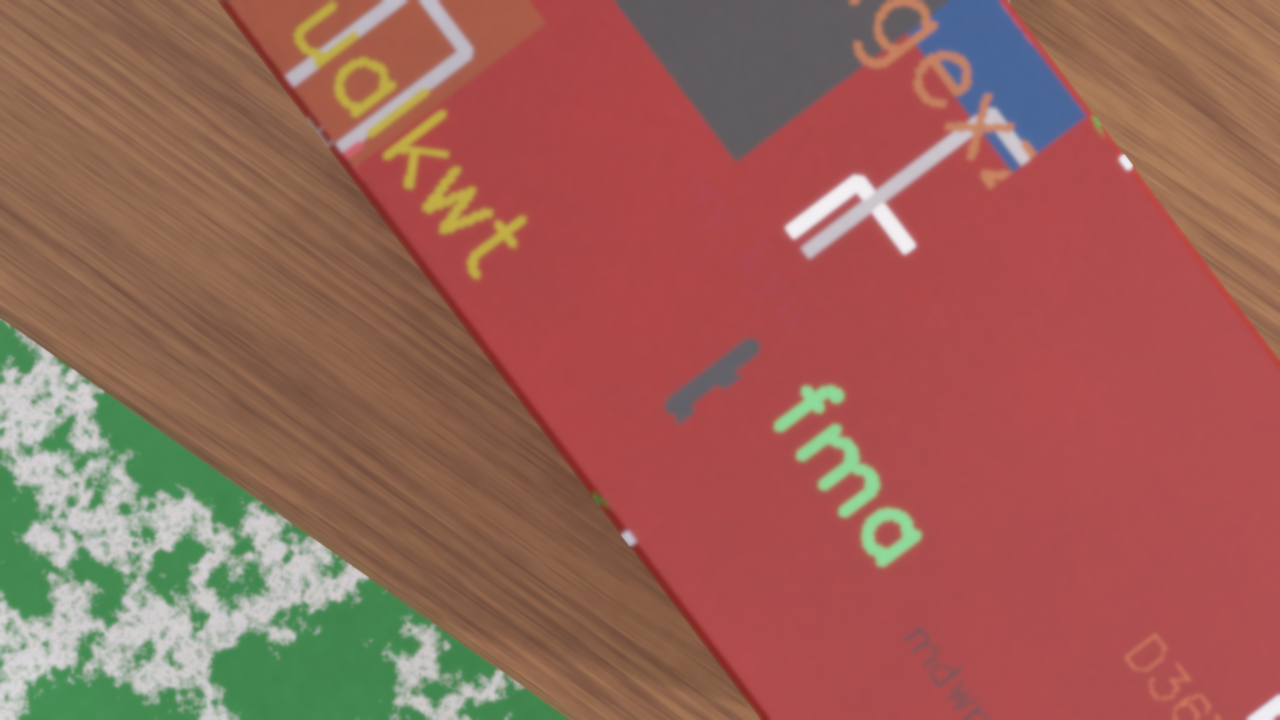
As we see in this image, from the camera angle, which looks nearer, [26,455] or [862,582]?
[862,582]

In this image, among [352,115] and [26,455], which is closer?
[352,115]

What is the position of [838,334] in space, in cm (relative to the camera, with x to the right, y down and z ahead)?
(1.9, -0.2, 17.2)

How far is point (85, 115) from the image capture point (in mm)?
377

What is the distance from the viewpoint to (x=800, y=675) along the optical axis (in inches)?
6.78

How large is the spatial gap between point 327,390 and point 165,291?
0.128 feet

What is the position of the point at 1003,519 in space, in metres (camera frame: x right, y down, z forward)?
(0.034, 0.015, 0.172)

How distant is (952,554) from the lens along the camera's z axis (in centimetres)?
17.2

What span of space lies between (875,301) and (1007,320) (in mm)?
13

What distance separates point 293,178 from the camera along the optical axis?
14.83 inches

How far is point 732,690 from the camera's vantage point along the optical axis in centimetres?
37.7

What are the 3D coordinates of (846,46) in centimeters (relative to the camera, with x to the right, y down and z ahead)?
(1.9, -3.0, 17.2)

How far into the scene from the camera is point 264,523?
1011 millimetres

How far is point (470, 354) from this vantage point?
377mm

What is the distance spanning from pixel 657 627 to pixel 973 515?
0.21m

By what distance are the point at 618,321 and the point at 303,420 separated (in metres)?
0.22

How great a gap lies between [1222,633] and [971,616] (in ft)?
0.08

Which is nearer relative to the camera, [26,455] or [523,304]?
[523,304]

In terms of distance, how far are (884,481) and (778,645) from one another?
0.060 feet

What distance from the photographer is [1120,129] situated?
37.6 centimetres

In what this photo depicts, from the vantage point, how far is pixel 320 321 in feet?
1.24
